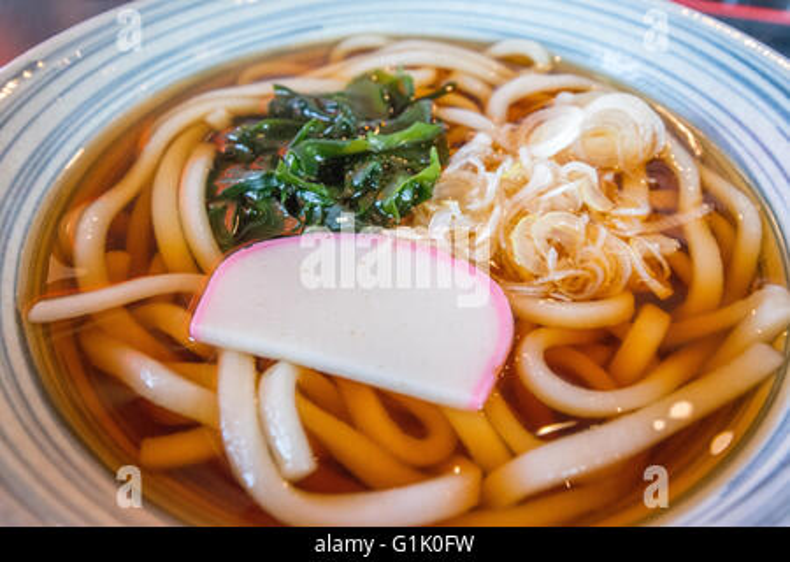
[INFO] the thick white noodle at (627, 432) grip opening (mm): 7
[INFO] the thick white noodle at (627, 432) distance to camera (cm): 17.9
